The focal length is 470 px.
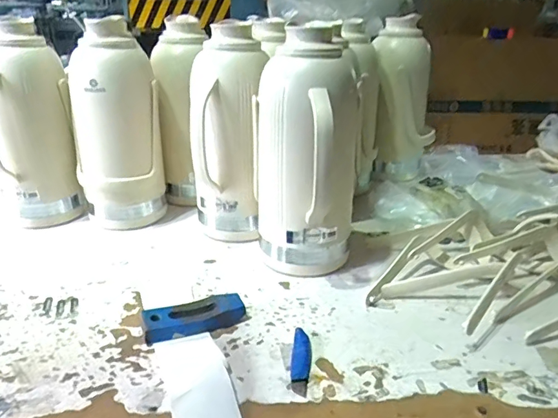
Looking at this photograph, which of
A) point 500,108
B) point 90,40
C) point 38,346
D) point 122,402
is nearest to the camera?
point 122,402

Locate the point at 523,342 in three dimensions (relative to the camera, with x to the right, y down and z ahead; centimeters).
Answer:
(31.5, 17.3, 60.3)

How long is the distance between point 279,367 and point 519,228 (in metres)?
0.54

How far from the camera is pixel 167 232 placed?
89.6 centimetres

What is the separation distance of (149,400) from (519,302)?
0.53 meters

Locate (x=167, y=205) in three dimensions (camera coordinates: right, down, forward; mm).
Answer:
(-237, -8, 997)

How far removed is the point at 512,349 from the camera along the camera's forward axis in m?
0.59

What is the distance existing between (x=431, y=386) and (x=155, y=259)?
486 millimetres

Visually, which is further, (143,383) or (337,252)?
(337,252)

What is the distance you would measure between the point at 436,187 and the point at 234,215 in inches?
16.17

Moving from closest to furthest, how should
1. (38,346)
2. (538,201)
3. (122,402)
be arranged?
(122,402), (38,346), (538,201)

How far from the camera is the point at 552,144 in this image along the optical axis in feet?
4.03

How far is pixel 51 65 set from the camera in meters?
0.85

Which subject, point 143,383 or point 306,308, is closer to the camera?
point 143,383

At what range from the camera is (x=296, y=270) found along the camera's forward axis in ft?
2.50

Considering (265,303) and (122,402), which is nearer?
(122,402)

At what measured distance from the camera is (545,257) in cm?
77.3

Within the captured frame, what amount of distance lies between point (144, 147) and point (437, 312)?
0.58 meters

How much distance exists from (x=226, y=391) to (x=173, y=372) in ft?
0.24

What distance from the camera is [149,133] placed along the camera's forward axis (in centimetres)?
87.6

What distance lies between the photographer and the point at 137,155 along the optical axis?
0.88m

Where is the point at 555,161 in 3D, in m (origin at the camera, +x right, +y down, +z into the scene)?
(0.730, -0.125, 1.234)

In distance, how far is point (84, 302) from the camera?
27.09 inches
